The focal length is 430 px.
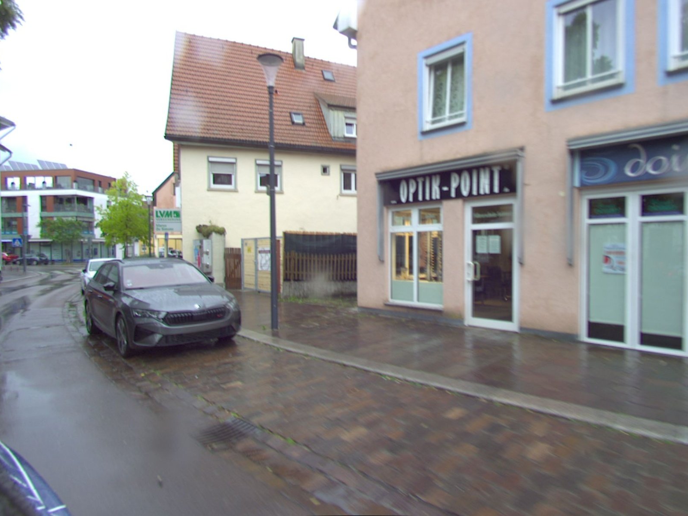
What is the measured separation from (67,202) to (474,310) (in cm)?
6783

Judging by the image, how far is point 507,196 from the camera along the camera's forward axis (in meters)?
7.22

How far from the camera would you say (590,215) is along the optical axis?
6317 mm

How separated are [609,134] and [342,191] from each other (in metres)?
13.7

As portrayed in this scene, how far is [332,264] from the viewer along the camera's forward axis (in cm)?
1351

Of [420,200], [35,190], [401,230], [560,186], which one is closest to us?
[560,186]

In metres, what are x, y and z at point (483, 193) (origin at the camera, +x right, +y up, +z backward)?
(2.48, 1.12, -7.52)

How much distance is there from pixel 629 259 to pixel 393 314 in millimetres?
4422

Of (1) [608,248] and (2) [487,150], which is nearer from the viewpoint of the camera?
(1) [608,248]

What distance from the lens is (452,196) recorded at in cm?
793

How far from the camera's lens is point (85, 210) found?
6241cm

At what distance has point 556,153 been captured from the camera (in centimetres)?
652

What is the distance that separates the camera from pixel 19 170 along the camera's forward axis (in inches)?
2511

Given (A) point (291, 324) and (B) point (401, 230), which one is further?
(A) point (291, 324)

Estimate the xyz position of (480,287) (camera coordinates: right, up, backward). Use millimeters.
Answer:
(2501, -519, -7769)

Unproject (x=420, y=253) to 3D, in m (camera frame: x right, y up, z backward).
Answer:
(1.83, 0.10, -10.14)

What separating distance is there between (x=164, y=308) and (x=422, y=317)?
4.65 meters

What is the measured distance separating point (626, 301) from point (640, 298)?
0.18m

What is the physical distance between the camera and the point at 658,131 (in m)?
5.50

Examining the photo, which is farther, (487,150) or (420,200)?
(420,200)

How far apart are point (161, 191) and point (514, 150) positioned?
52.9 metres

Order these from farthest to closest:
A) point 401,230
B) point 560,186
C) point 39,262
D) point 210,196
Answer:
point 39,262
point 210,196
point 401,230
point 560,186

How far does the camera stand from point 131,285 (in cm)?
725
